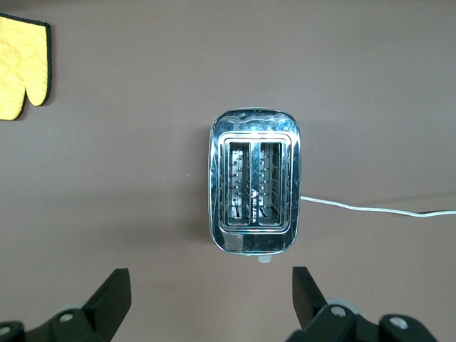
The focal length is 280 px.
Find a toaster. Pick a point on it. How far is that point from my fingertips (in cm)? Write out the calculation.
Where the fingertips would meet: at (211, 272), depth ≈ 16.4 cm
Toaster: at (254, 182), depth ≈ 46.0 cm
Forward = object depth − fingertip depth = 46.0 − 16.4 = 29.6 cm
Right of the fingertips ≈ 5.2 cm
Down from the fingertips ≈ -4.2 cm
Straight-line distance = √(forward² + right² + down²) = √(29.6² + 5.2² + (-4.2)²) = 30.3 cm
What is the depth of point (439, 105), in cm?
62.8
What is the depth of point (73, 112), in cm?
62.6
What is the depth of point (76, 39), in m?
0.616
